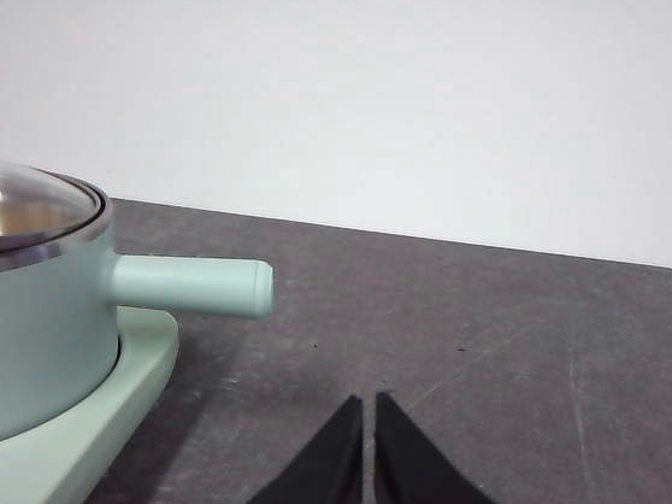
To push the handle toward the lid, which side of the handle does my hand go on, left or right, from the camera's view?
1: right 2: left
Answer: 1
Trimming one side off the image so that the lid stays in, which side goes, the right or left?
1: right 2: left
Answer: 1
